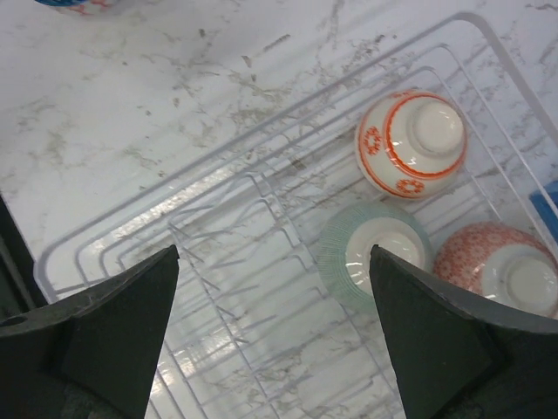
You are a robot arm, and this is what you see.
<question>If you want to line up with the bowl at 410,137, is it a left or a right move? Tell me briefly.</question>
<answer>I'd say right.</answer>
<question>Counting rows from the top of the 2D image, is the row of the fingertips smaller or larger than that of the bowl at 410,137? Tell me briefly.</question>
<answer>The row number is larger for the fingertips.</answer>
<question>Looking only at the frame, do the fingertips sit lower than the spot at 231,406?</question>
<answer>No.</answer>
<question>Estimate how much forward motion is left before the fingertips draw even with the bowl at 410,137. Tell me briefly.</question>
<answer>It's 16.2 centimeters.</answer>
